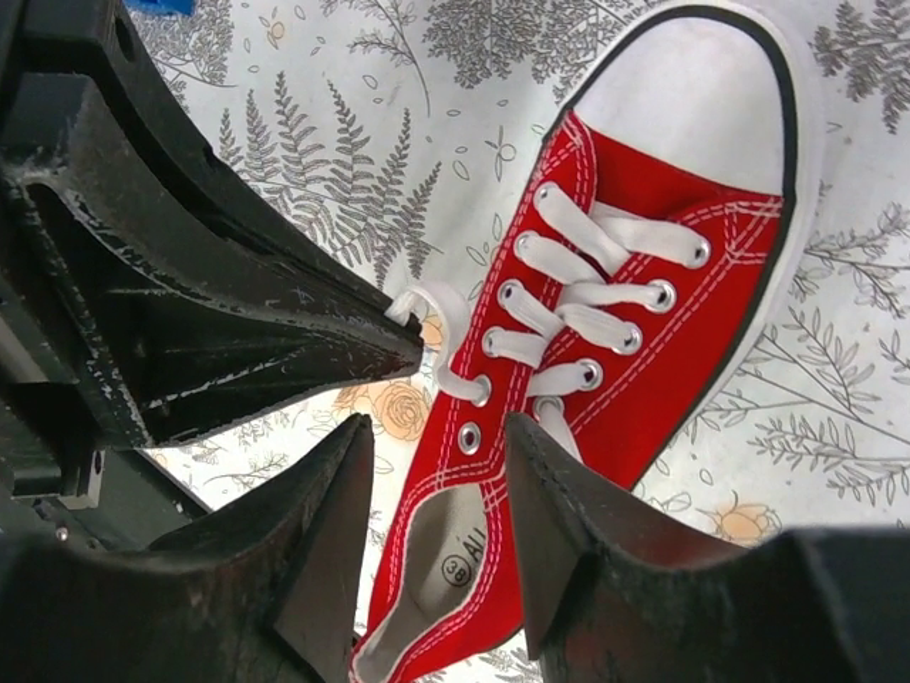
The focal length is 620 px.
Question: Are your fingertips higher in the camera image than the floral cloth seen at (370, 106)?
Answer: No.

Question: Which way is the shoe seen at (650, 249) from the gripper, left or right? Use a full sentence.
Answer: Horizontally, the shoe seen at (650, 249) is offset from the gripper to the right.

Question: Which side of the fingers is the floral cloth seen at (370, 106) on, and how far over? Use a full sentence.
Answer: The lateral shift required before the jaws line up with the floral cloth seen at (370, 106) is 3.0 centimeters to the left.

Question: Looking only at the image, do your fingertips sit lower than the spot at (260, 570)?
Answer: No.

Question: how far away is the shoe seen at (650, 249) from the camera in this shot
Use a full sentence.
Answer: From the viewpoint of this photo, the shoe seen at (650, 249) is 17.9 centimeters away.

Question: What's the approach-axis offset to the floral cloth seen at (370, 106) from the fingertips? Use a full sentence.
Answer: In the pointing direction, the distance still to close between the jaws and the floral cloth seen at (370, 106) is 17.2 centimeters.

